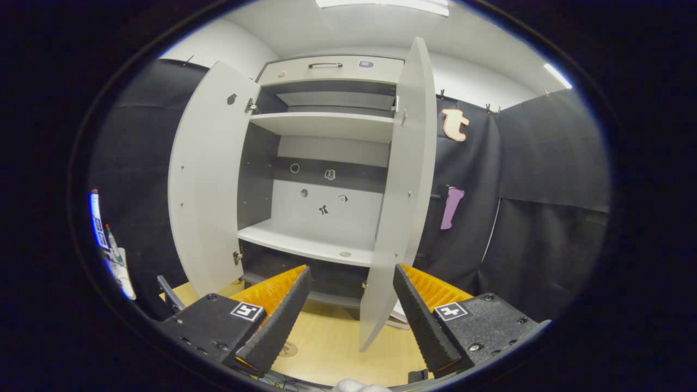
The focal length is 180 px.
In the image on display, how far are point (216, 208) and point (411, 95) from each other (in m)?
0.570

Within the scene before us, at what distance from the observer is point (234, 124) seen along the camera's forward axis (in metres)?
0.386

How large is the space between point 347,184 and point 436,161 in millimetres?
599

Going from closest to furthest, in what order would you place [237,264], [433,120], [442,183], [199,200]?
[433,120]
[199,200]
[237,264]
[442,183]

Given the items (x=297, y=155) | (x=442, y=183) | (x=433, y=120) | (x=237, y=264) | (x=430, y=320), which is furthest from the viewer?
(x=442, y=183)

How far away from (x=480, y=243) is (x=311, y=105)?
136.2cm

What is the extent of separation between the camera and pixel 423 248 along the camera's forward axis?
1.010 meters

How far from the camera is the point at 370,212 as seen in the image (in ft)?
2.431

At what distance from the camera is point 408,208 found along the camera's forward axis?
231mm

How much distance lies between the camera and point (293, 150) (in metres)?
0.742

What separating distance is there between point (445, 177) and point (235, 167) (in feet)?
3.466

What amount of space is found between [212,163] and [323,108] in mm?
551

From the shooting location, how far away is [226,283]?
1.400ft

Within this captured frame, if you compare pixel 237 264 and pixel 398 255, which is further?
pixel 237 264

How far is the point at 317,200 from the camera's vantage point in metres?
0.763

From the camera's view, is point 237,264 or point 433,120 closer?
point 433,120

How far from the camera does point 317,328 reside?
1.575 feet

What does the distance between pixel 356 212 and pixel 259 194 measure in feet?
1.388

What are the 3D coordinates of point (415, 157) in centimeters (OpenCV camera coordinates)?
(9.2, -6.8, 22.5)

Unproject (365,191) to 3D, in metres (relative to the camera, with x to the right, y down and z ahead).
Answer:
(0.070, -0.038, 0.731)

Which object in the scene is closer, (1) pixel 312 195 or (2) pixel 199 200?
(2) pixel 199 200

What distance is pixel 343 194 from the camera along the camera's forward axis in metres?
0.745

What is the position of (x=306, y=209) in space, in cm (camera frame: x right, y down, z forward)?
(-19.5, 4.9, 77.6)
